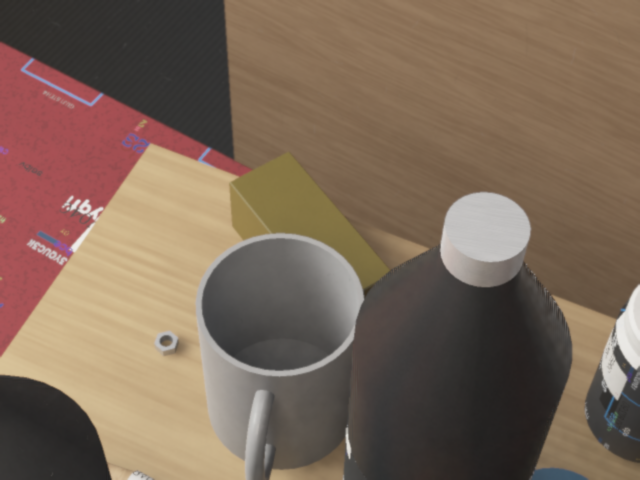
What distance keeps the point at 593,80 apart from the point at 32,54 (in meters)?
1.241

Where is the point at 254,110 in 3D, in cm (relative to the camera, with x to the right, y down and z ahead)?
(-7.0, -13.9, 134.2)

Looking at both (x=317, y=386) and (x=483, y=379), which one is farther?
(x=317, y=386)

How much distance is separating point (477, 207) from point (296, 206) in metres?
0.334

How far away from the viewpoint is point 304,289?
718mm

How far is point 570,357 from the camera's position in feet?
1.629

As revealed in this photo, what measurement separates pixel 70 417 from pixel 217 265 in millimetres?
215

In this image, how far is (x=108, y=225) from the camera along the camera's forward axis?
2.686 ft

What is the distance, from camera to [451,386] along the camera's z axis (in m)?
0.468

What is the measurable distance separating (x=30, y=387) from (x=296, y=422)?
239 millimetres

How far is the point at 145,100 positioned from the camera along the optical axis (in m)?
1.994

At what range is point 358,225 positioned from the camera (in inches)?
32.36

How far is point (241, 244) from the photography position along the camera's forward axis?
67.6 centimetres

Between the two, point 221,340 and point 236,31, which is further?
point 236,31

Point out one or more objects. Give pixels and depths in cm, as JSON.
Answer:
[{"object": "mug", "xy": [278, 329], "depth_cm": 75.8}]

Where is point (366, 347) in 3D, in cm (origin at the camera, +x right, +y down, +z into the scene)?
(1.8, 4.2, 49.2)

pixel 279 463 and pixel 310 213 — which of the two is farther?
pixel 310 213

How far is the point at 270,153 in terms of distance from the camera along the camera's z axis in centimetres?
138.6
